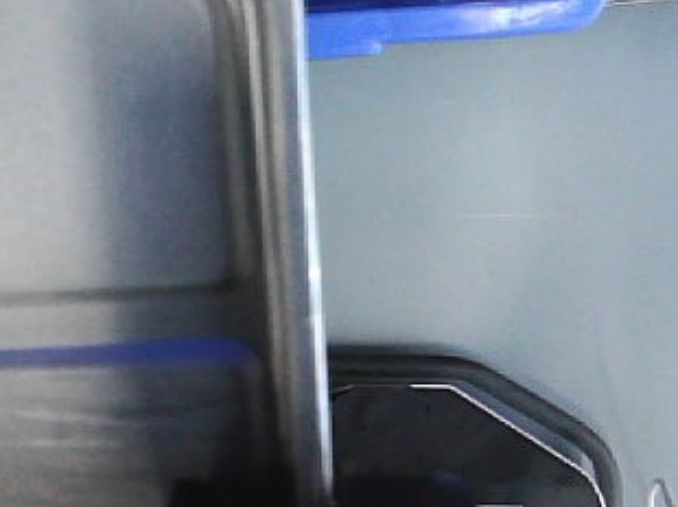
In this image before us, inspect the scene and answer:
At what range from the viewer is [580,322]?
96.2 cm

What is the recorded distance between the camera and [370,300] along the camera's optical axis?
1.432 meters

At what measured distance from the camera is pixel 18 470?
125 mm

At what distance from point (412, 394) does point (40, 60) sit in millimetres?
1244

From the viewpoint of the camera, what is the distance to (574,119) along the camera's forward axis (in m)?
0.941

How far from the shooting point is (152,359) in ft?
0.394

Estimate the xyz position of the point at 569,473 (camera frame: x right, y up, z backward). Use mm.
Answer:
(267, -255, -1264)

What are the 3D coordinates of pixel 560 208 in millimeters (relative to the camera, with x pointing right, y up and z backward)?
(196, 40, -964)

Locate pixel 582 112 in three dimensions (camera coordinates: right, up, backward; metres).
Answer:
(0.209, 0.121, -0.937)

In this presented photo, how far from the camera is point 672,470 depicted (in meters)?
1.091

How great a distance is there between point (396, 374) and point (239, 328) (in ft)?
4.086

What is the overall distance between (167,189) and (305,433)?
32 millimetres

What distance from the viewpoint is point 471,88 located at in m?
0.989

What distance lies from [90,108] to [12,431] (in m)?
0.039

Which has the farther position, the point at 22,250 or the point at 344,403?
the point at 344,403

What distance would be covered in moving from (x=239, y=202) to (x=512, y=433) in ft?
3.960

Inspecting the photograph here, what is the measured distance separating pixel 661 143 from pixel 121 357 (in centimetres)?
87.3

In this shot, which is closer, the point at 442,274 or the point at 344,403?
the point at 442,274

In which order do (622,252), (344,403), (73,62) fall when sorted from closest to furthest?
(73,62) < (622,252) < (344,403)

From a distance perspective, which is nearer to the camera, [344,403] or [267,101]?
[267,101]

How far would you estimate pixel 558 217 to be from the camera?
0.965 meters

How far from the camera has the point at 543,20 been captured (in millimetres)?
563

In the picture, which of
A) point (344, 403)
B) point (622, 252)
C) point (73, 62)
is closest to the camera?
point (73, 62)
